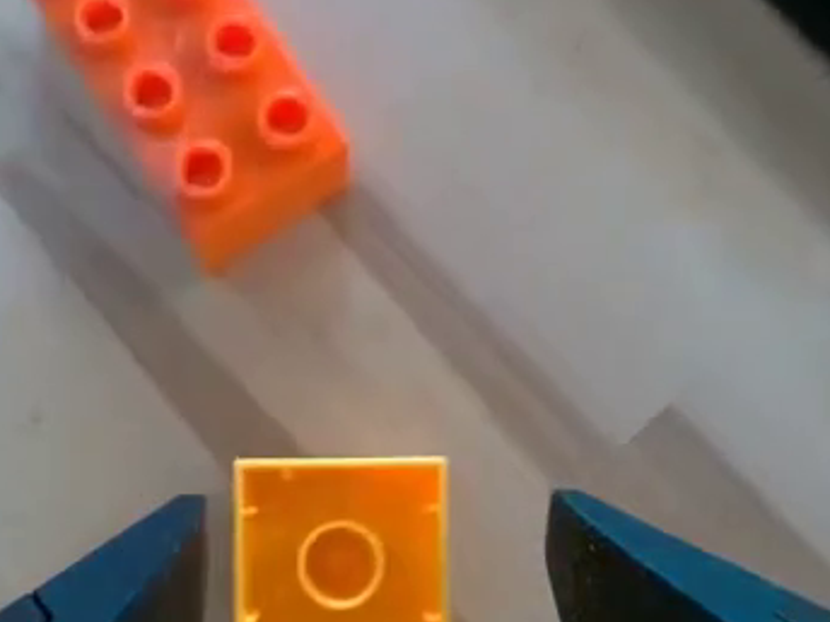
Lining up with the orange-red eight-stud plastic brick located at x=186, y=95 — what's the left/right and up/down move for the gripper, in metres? 0.032 meters to the left and 0.056 meters up in the gripper frame.
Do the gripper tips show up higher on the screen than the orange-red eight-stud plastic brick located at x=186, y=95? No.
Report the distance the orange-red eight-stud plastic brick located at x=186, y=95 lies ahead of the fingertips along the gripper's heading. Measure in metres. I'd say 0.045 meters.
